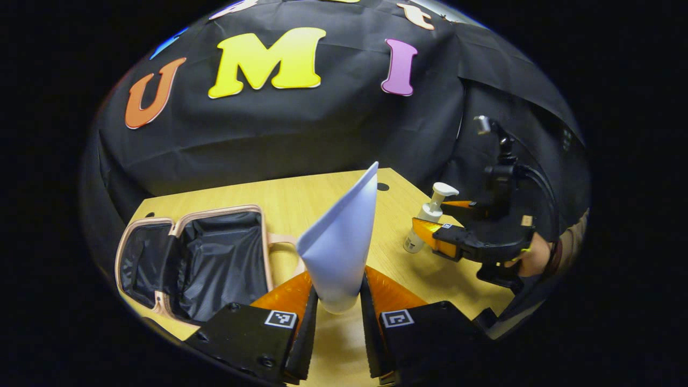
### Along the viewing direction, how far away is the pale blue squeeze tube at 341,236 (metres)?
0.070

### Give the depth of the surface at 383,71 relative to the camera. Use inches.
15.9

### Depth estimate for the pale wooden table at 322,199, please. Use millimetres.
471

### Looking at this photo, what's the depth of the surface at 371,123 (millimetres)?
521

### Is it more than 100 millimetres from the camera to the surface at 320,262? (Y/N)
N

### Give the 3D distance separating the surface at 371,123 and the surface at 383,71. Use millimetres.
226

